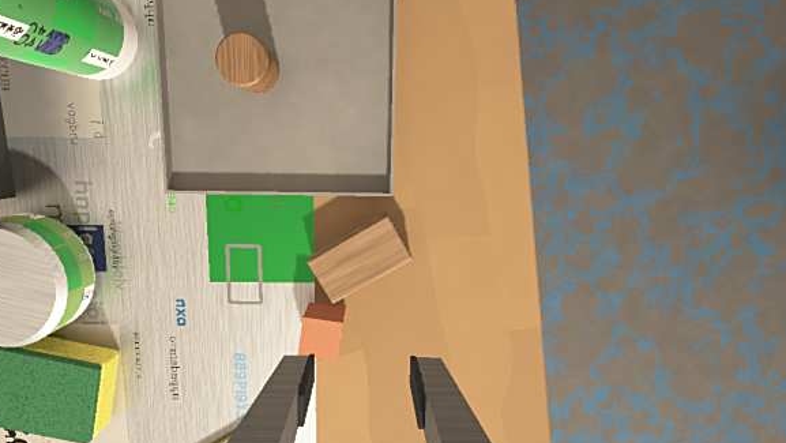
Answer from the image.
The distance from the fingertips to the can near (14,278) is 260 millimeters.
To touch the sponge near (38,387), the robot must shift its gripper 222 millimeters to the left, 91 millimeters down and 145 millimeters forward.
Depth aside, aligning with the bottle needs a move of 153 millimeters to the left and 133 millimeters up.
